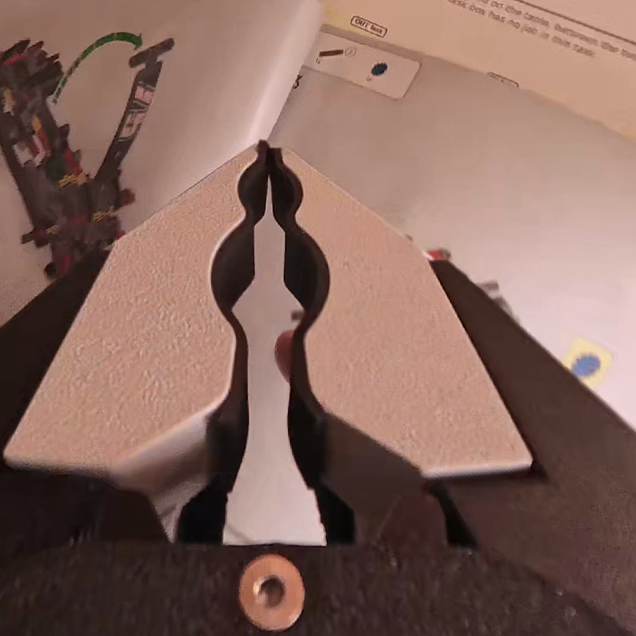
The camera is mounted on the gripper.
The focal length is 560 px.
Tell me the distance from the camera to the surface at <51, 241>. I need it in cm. roughly 24 cm
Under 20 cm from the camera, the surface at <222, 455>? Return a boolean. true
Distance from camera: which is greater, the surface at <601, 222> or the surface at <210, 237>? the surface at <601, 222>
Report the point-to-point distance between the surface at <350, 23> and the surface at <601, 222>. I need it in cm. roughly 13 cm
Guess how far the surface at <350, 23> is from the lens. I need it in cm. roughly 22 cm
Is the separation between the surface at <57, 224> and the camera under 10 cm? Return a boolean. false
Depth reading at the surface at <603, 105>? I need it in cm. roughly 20 cm
